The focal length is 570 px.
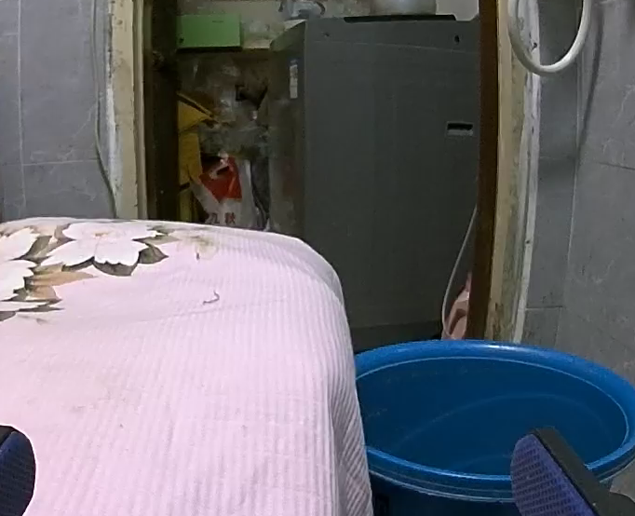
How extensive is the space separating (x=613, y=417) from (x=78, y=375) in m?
0.402

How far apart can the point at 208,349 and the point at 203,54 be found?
6.130ft

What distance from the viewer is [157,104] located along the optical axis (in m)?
1.641

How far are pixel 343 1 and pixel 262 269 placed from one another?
78.80 inches

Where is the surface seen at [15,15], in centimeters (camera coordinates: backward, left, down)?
(-80.9, 50.1, -41.6)

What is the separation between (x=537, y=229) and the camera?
1045 millimetres

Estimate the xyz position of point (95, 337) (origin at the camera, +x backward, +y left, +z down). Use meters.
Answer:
(-0.309, 0.126, 0.046)

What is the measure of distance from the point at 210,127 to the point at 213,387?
1.683m

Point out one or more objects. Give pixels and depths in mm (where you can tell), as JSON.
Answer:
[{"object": "pink flowered cloth", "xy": [87, 390], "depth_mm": 252}, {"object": "blue bucket", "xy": [496, 437], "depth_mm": 539}, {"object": "doorway", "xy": [319, 18]}]

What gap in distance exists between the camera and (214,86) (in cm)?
190.1

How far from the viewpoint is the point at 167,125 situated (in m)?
1.681

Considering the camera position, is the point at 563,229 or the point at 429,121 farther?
the point at 429,121

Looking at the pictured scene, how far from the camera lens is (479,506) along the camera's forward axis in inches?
11.92

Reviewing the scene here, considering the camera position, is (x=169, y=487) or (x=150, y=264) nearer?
(x=169, y=487)

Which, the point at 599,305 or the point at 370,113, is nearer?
the point at 599,305

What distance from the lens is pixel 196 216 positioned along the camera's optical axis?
1.846 meters

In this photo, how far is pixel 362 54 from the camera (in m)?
1.280

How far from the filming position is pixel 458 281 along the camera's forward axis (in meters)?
1.435
